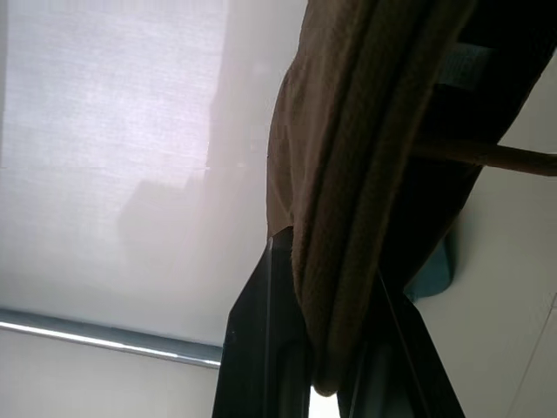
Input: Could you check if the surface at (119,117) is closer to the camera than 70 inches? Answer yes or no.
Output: Yes.
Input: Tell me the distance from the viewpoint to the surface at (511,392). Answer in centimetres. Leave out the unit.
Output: 32.6
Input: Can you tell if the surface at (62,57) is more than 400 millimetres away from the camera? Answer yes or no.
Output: Yes.
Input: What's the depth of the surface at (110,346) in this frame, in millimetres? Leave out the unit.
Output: 857
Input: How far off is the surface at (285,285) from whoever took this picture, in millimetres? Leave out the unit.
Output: 67
